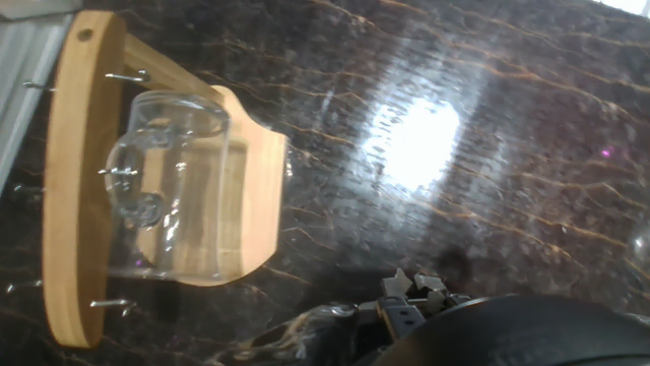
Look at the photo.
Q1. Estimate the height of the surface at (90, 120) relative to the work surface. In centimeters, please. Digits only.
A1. 21.8

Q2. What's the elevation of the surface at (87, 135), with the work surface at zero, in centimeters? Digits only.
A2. 21.8

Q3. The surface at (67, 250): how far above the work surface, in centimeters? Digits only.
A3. 21.6

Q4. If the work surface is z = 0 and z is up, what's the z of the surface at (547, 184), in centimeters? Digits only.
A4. 0.0

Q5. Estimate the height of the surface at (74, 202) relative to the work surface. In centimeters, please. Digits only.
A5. 21.9

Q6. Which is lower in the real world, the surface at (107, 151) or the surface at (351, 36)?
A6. surface at (351, 36)

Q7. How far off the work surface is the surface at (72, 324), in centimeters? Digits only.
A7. 21.0

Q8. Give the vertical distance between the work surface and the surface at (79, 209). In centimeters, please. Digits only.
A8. 21.7

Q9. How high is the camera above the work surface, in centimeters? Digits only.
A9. 46.0

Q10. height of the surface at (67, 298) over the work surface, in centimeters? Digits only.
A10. 21.3

